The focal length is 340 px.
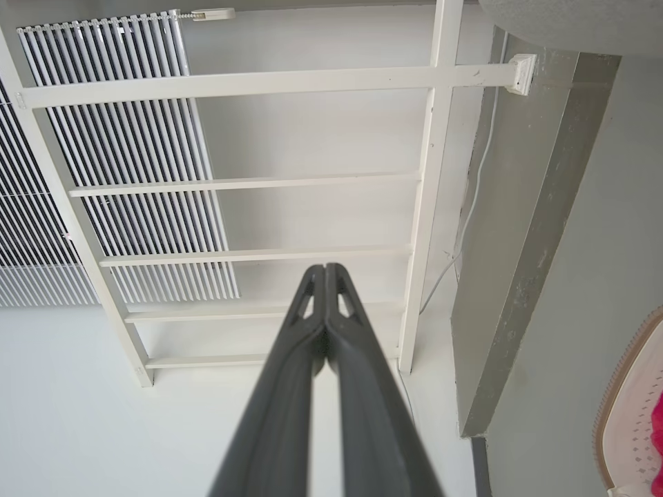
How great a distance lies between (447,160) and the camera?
3.198 feet

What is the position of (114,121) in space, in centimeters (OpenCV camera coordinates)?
(-49.2, -29.0, 72.9)

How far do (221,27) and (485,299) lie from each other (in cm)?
95.0

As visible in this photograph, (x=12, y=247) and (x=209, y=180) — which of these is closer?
(x=209, y=180)

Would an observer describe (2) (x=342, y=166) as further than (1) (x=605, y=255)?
Yes

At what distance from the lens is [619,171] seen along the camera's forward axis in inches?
21.30

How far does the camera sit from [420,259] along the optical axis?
0.864m

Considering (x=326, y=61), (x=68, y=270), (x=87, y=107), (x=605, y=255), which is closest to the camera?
(x=605, y=255)

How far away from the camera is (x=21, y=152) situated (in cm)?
82.4

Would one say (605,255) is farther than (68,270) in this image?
No

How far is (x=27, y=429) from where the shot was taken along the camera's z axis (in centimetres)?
100.9

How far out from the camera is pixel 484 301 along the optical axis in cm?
88.0

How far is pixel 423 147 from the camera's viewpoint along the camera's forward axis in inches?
29.20

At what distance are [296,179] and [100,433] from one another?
3.374 ft

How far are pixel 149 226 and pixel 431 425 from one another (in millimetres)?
1021

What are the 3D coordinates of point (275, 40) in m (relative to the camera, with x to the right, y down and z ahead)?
(-0.139, -0.521, 0.826)

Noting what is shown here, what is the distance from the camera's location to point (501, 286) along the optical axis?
78.6 centimetres

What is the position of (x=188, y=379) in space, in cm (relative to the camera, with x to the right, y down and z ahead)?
(-46.6, 42.7, 106.7)

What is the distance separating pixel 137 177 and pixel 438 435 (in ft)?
3.728

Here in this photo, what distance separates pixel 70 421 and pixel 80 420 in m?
0.037

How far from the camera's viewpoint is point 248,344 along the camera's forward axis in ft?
3.516

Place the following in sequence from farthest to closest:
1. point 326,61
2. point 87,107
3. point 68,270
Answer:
point 68,270, point 326,61, point 87,107

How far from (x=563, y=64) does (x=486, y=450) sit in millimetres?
1054
